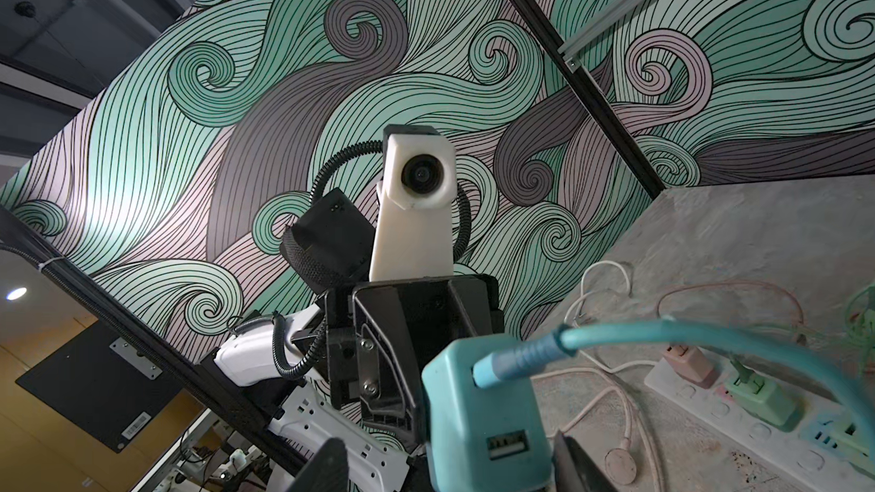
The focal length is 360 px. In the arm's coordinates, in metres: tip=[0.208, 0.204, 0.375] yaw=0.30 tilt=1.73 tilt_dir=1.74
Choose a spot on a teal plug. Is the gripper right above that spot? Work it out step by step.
Teal plug: pixel (490, 454)
Going straight down, the gripper lands at: (456, 470)
Error right in the image ≈ 0.010 m
Error up in the image ≈ 0.001 m
Image right, in the arm's axes = (cos(yaw), sin(yaw)) = (cos(0.30), sin(0.30)) = (0.955, 0.296)
Image up, in the arm's axes = (-sin(yaw), cos(yaw)) = (-0.296, 0.955)
Move = error right × image right + error up × image up = 0.010 × (0.955, 0.296) + 0.001 × (-0.296, 0.955) = (0.009, 0.004) m
New position = tip + move = (0.208, 0.204) + (0.009, 0.004) = (0.217, 0.208) m
Distance to move = √(0.009² + 0.004²) = 0.010 m
Lined up (within 0.02 m)? 0.010 < 0.02, so yes
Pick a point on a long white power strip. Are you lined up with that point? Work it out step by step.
Long white power strip: pixel (798, 454)
Going straight down, the gripper lands at: (456, 470)
Error right in the image ≈ 0.133 m
Error up in the image ≈ 0.184 m
Image right, in the arm's axes = (cos(yaw), sin(yaw)) = (cos(0.30), sin(0.30)) = (0.955, 0.296)
Image up, in the arm's axes = (-sin(yaw), cos(yaw)) = (-0.296, 0.955)
Move = error right × image right + error up × image up = 0.133 × (0.955, 0.296) + 0.184 × (-0.296, 0.955) = (0.073, 0.215) m
New position = tip + move = (0.208, 0.204) + (0.073, 0.215) = (0.281, 0.419) m
Distance to move = √(0.073² + 0.215²) = 0.227 m
Lined up (within 0.02 m)? 0.227 ≥ 0.02, so no
